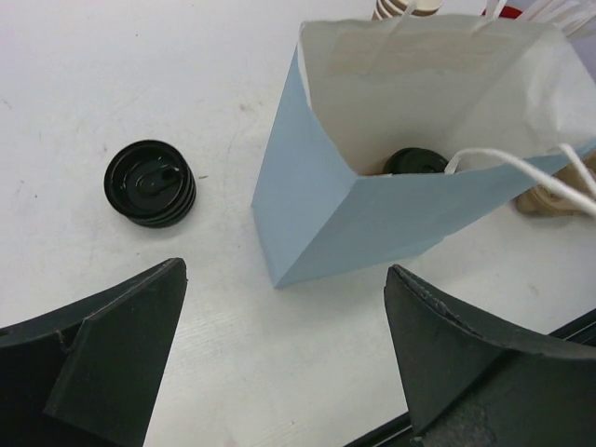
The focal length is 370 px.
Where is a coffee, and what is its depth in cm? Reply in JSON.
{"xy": [416, 161], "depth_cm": 38.7}
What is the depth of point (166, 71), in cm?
51.7
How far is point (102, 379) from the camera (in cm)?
8.8
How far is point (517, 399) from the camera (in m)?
0.060
